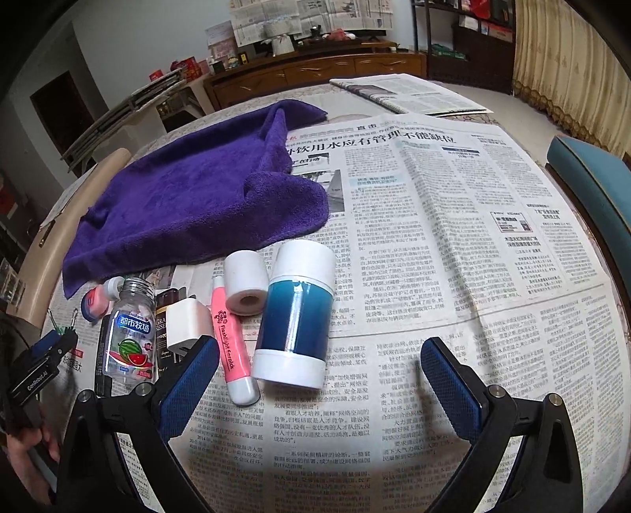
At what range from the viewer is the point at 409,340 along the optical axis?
127 mm

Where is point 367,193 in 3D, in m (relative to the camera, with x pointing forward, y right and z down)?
(0.194, 0.039, -0.063)

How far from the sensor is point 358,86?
1.162ft

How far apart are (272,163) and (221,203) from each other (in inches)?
2.55

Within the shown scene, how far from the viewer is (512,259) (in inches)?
5.37

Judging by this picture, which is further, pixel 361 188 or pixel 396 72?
pixel 396 72

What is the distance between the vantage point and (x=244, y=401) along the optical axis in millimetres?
115

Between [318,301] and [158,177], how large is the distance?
34.4 cm

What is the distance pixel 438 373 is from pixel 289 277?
3.30 inches

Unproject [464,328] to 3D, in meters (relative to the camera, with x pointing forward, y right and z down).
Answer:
(0.122, 0.085, 0.035)

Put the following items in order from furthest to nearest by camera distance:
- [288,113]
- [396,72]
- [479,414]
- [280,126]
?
[396,72] > [288,113] > [280,126] > [479,414]

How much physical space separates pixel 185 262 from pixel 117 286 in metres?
0.08

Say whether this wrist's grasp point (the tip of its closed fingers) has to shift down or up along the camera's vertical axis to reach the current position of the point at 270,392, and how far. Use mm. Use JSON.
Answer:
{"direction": "down", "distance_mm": 33}

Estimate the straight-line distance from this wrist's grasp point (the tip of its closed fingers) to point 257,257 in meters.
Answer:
0.06

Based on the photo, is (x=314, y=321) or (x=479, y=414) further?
(x=314, y=321)

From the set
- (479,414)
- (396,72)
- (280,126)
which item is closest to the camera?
(479,414)

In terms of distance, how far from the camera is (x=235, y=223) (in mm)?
161

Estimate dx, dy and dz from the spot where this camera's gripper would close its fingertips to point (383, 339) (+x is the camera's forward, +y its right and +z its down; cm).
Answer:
(0.1, 3.4, 0.3)

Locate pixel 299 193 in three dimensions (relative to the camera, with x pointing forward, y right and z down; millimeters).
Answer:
(175, -15, -56)

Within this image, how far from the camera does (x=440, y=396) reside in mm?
84

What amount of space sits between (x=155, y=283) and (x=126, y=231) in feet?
0.43

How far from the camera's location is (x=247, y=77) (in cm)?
145.1

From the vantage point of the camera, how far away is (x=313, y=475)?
94 millimetres

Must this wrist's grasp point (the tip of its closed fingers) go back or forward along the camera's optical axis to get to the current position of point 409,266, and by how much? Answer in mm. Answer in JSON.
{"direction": "forward", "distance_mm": 22}

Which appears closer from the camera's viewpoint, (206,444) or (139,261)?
(206,444)

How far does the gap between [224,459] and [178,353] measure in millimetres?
73

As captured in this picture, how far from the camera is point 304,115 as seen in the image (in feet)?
0.90
